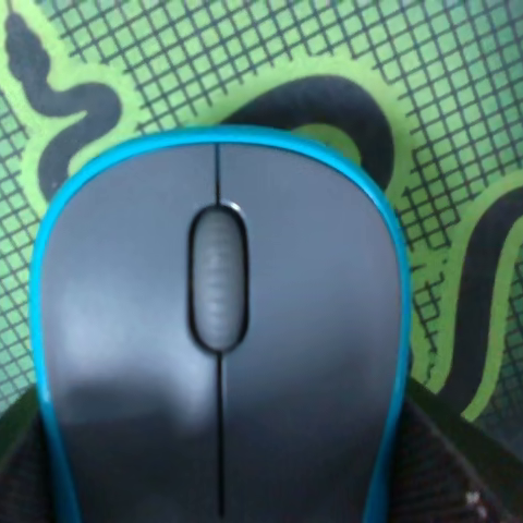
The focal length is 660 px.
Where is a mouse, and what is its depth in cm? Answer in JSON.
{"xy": [219, 328], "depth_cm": 9.1}
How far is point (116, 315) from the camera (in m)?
0.093
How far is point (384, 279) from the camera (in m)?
0.095
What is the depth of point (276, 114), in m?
0.131
